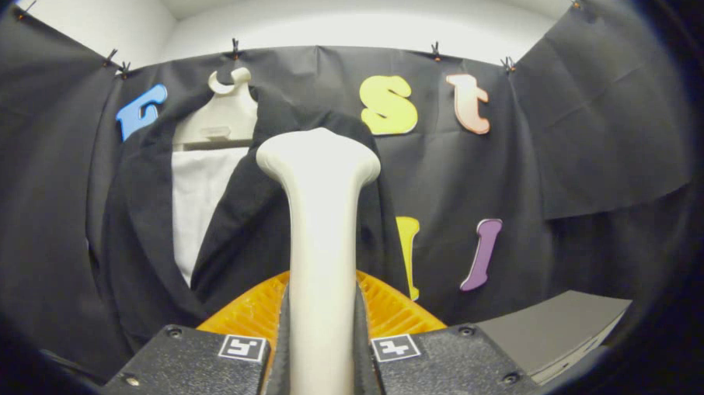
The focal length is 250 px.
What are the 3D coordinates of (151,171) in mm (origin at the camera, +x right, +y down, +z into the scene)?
(-248, -30, 236)

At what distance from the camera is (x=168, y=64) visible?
0.688 meters

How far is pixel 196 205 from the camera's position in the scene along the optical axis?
25.2 cm

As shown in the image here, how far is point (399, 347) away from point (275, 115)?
293 mm

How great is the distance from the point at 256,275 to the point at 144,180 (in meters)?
0.192

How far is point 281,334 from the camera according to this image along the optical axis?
0.262ft

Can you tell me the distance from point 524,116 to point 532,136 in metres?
0.105

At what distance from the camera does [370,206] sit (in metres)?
0.282

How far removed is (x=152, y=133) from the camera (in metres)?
0.243

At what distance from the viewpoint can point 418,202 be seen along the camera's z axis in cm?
73.5

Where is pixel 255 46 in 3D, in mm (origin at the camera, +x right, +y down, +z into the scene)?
(-403, -737, 826)

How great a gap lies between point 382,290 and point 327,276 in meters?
0.030

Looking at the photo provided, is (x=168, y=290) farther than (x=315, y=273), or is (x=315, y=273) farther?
(x=168, y=290)

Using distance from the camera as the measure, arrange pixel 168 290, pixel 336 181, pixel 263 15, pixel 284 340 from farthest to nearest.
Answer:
1. pixel 263 15
2. pixel 168 290
3. pixel 336 181
4. pixel 284 340

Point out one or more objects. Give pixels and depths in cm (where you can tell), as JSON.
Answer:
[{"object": "jacket", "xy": [140, 239], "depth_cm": 19.9}, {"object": "steamer", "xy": [318, 262], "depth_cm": 11.7}, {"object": "white shirt", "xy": [198, 200], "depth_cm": 25.3}, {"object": "grey counter", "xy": [552, 332]}, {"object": "pale hanger", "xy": [221, 115]}]

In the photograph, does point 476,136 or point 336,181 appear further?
point 476,136

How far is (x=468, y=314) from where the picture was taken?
74.9 centimetres

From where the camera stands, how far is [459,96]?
787 mm
